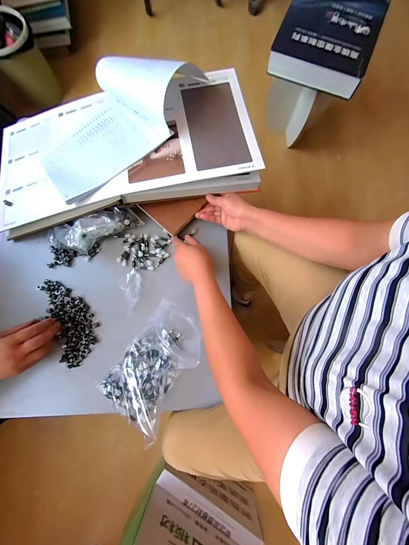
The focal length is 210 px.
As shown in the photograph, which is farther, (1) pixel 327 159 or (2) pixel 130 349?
(1) pixel 327 159

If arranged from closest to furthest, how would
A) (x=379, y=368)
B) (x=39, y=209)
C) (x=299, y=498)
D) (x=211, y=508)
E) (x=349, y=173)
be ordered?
(x=299, y=498) → (x=379, y=368) → (x=39, y=209) → (x=211, y=508) → (x=349, y=173)

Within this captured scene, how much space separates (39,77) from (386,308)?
1614 mm

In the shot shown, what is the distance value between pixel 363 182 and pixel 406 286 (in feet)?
4.188

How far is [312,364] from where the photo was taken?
0.242 m

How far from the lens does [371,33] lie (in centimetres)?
62.4

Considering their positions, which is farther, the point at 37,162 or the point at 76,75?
the point at 76,75

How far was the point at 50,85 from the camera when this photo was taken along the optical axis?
1.104m

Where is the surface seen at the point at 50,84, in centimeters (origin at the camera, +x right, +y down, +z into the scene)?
(-77.6, -95.0, 110.4)

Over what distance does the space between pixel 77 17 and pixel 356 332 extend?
1971mm

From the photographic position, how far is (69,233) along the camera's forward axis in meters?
0.480

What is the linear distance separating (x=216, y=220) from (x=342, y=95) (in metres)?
0.632

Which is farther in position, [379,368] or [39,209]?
[39,209]

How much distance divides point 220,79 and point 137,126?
0.828 ft

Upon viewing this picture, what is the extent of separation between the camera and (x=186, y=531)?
56.5 centimetres

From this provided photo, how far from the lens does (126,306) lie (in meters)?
0.510

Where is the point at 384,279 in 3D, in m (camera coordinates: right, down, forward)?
(0.207, 0.009, 0.227)

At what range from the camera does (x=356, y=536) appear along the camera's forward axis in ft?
0.392

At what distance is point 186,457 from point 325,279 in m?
0.458

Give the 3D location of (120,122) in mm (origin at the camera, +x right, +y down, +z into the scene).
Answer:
(-204, -367, 526)

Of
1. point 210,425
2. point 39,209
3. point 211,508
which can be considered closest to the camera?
point 210,425

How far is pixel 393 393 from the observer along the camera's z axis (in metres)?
0.160

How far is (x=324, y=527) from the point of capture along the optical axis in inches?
5.35
